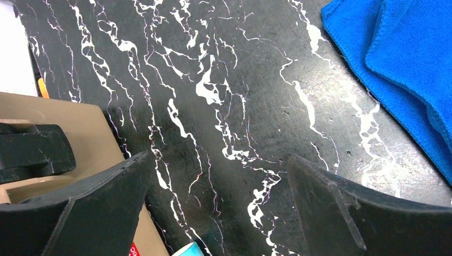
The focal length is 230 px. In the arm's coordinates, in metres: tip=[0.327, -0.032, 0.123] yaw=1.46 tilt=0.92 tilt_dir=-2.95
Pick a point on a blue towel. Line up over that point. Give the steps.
Blue towel: at (391, 34)
Spot straight below the gripper: (255, 145)
Error right in the image ≈ 0.119 m
Error up in the image ≈ 0.097 m
Image right, in the arm's axes = (cos(yaw), sin(yaw)) = (cos(1.46), sin(1.46)) = (0.111, 0.994)
Image up, in the arm's axes = (-sin(yaw), cos(yaw)) = (-0.994, 0.111)
Move = error right · image right + error up · image up = 0.119 · (0.111, 0.994) + 0.097 · (-0.994, 0.111) = (-0.083, 0.129) m
New position = tip + move = (0.327, -0.032) + (-0.083, 0.129) = (0.244, 0.097) m
Distance to move = √((-0.083)² + 0.129²) = 0.153 m
Lined up before the move (within 0.02 m)? 0.153 ≥ 0.02, so no
